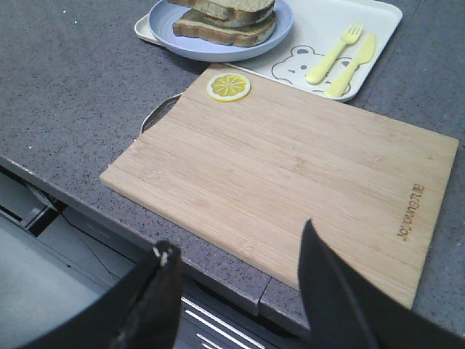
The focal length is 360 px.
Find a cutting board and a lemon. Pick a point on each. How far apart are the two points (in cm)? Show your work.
Cutting board: at (240, 171), depth ≈ 39.1 cm
Lemon: at (228, 86), depth ≈ 47.4 cm
Difference across the image ≈ 11.1 cm
Depth difference = 47.4 - 39.1 = 8.3 cm
Straight-line distance = sqrt(difference across the image^2 + depth difference^2) = sqrt(11.1^2 + 8.3^2) = 13.9 cm
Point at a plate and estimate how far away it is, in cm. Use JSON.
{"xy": [163, 14], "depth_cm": 57.9}
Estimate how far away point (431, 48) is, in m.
0.54
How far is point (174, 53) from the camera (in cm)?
56.3
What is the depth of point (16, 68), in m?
0.56
